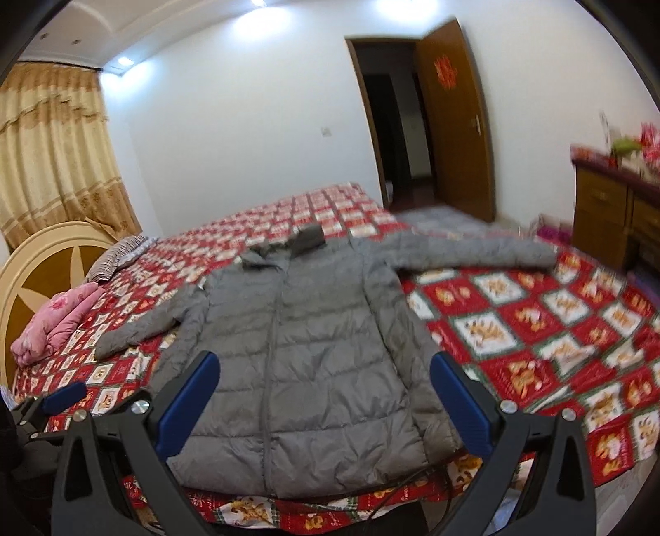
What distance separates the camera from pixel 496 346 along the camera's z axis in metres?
0.275

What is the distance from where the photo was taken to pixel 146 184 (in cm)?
219.3

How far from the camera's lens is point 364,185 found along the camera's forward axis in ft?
8.308

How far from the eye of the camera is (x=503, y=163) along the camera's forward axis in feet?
5.349

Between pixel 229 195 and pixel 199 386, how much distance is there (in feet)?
8.763

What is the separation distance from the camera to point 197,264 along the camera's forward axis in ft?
2.808

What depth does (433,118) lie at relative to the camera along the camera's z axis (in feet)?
7.403

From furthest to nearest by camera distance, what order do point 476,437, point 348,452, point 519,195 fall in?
point 519,195 > point 348,452 > point 476,437

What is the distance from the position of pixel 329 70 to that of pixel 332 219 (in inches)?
84.92

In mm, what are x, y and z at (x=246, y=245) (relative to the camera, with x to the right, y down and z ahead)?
(-281, -134, 888)

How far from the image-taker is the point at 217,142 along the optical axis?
7.013 ft

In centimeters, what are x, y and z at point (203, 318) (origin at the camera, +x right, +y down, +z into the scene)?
(-24.6, 7.3, 47.7)

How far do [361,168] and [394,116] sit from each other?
5.094 ft

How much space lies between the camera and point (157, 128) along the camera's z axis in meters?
1.933

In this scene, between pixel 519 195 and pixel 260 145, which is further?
pixel 260 145

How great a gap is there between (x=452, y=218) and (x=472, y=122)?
1.032m

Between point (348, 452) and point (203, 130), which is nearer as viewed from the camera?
point (348, 452)

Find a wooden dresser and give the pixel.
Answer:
[619, 210]
